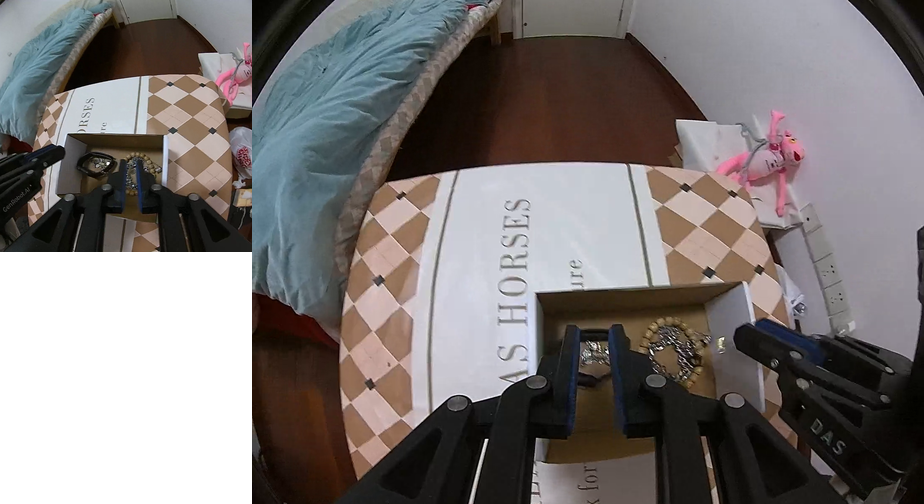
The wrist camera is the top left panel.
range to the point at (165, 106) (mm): 249
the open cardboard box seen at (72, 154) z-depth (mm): 219
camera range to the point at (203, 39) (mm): 891
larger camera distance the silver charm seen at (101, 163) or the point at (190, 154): silver charm seen at (101, 163)
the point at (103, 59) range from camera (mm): 1219
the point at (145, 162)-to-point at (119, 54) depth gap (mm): 955
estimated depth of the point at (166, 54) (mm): 971
